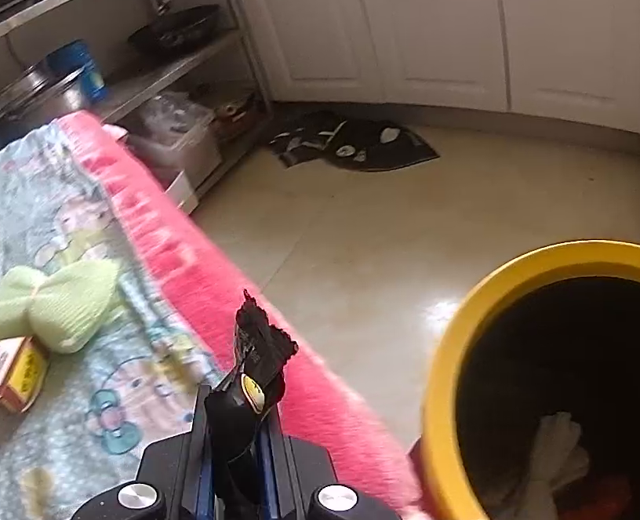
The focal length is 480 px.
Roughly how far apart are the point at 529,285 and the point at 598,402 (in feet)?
0.56

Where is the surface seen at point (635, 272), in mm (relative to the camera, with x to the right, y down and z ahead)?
(248, 6, 315)

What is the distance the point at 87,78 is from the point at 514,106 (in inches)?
48.12

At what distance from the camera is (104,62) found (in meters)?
1.42

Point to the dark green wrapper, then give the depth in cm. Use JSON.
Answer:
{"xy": [245, 412], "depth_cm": 9.9}

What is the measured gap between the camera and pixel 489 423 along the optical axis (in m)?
0.40

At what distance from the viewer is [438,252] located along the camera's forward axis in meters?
1.11

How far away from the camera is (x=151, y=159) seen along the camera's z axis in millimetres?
1262

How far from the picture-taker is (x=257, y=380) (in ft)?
0.34

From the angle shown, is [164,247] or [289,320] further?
[289,320]

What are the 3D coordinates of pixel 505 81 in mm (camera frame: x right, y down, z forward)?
(554, -513, 1259)

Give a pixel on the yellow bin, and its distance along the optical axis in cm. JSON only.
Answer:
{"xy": [602, 436], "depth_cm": 39.6}

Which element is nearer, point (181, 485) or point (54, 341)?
point (181, 485)

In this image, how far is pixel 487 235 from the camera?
1.12m

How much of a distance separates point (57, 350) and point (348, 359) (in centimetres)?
71.1

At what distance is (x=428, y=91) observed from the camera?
1406mm

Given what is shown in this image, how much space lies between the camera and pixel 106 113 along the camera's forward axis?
112.9 centimetres

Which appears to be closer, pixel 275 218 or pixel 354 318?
pixel 354 318

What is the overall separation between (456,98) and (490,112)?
11.2 cm
